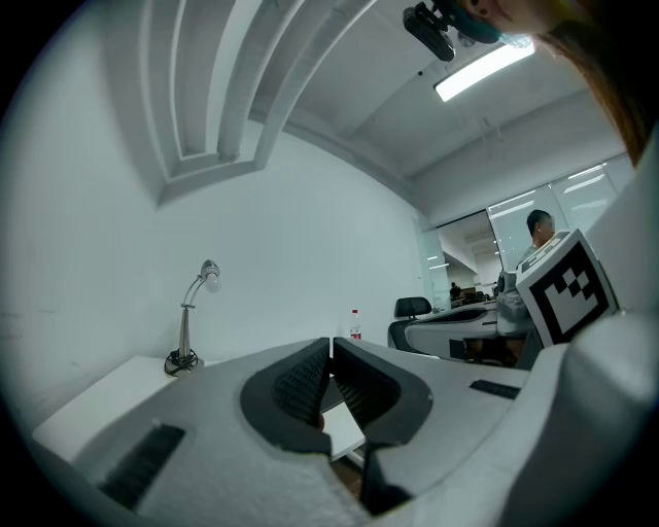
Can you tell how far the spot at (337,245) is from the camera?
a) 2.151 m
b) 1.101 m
b
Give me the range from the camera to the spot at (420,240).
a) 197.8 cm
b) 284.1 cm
a
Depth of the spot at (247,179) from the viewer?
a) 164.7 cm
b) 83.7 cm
b
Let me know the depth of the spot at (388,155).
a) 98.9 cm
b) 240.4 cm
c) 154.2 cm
b
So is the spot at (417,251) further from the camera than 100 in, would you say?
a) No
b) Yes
a
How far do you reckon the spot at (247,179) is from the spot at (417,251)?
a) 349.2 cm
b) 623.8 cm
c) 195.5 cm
c
